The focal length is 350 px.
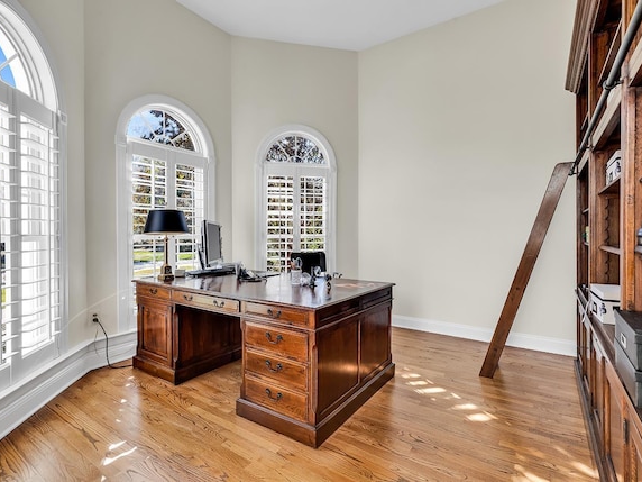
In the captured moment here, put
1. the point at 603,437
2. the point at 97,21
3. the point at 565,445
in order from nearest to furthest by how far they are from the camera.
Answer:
the point at 603,437 < the point at 565,445 < the point at 97,21

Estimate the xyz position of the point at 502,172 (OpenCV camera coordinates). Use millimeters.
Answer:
(2054, -775, 3874)

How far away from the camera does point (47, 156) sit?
2765 millimetres

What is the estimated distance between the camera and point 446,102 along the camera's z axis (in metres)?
4.24

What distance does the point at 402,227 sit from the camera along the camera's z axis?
182 inches

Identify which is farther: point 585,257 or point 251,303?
point 585,257

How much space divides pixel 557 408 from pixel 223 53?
512 centimetres

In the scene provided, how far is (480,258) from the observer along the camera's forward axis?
403cm

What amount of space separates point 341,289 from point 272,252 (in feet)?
7.31

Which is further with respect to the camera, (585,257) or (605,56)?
(585,257)

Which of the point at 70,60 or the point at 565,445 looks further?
the point at 70,60

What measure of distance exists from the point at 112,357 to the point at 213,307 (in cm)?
159

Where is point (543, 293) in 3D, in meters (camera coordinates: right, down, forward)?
(2.38, 0.56, 3.64)

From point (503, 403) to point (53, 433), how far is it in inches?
121

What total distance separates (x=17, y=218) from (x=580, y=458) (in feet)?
12.3

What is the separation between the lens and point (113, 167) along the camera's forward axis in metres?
3.41

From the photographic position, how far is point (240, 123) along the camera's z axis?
464 cm

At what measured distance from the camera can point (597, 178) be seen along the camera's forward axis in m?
2.19

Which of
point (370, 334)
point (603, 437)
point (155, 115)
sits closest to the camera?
point (603, 437)

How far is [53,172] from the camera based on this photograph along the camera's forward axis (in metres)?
2.81

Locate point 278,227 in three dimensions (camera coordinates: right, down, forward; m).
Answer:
(-0.57, -0.18, 4.73)

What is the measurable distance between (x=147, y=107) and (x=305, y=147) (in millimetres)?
2019

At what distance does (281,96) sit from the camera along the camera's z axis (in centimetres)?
475
